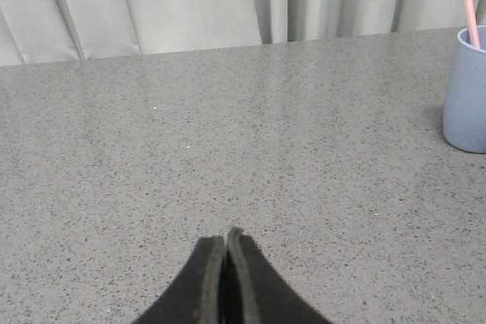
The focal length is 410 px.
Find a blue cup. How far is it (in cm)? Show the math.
Pixel: (468, 98)
Opposite edges: (467, 29), (467, 151)
Size in pixels = 151 - 29 = 122 px
Actual size: about 11.5 cm
Depth = focal length * actual size / size in pixels = 410 * 11.5 / 122 = 38.6 cm
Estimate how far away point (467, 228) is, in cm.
33.2
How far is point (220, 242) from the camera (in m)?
0.115
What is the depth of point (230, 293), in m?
0.102
